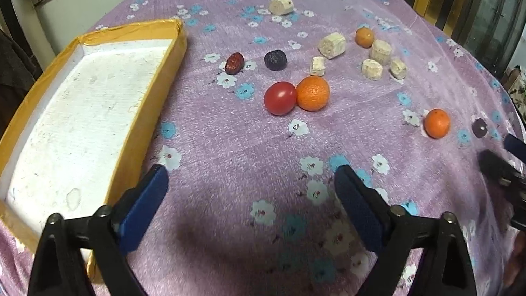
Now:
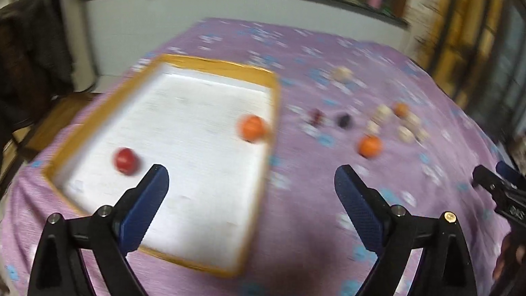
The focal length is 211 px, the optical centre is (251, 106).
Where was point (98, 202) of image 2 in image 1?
[24, 205]
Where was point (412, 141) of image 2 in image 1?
[383, 77]
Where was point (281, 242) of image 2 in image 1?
[166, 242]
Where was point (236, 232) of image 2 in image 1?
hidden
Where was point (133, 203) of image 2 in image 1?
on the gripper
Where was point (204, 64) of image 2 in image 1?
[112, 33]
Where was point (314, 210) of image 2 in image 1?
[213, 197]
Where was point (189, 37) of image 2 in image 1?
[118, 10]
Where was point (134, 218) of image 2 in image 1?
on the gripper
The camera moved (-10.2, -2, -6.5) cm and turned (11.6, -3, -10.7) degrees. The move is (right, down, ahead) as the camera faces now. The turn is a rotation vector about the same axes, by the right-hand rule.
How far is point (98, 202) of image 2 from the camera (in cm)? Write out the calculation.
Same point in image 1: (24, 205)
Lens distortion: too large to triangulate
Depth by eye ≈ 16.2 cm
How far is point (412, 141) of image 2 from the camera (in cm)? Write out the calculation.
Same point in image 1: (383, 77)
Lens distortion: too large to triangulate
Depth by eye ≈ 29.1 cm
